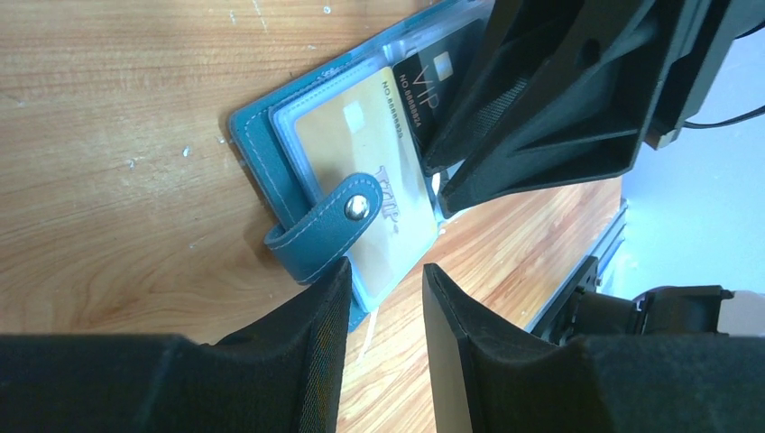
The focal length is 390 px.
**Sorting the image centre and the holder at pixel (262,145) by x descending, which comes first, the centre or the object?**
the centre

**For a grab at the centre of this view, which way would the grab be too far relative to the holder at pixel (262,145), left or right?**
right

